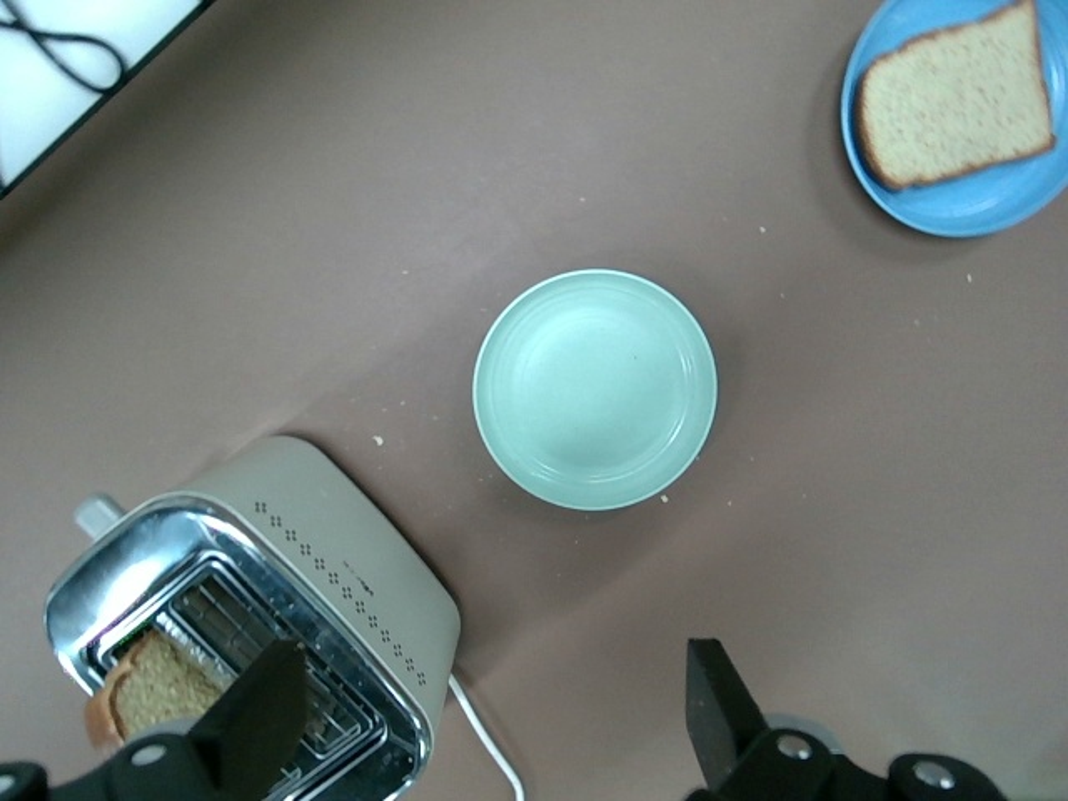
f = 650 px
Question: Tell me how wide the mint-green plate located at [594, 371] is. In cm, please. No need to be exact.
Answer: 20 cm

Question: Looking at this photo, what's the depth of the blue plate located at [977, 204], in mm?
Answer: 510 mm

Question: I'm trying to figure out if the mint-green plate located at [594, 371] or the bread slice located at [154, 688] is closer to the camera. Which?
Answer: the bread slice

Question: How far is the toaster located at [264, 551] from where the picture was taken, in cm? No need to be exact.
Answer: 39 cm

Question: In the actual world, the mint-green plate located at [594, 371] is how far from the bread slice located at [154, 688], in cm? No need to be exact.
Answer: 38 cm

